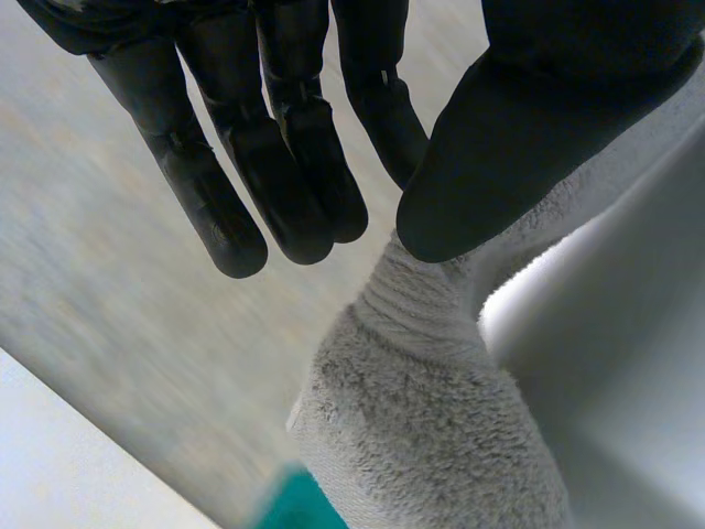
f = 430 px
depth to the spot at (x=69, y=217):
0.552 m
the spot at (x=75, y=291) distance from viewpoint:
0.558 m
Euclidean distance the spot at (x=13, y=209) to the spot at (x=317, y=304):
0.406 m
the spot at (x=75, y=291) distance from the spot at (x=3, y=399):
0.144 m
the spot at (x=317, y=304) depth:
0.596 m
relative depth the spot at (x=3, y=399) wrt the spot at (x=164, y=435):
-0.101 m
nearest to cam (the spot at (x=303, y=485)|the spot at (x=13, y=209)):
the spot at (x=303, y=485)
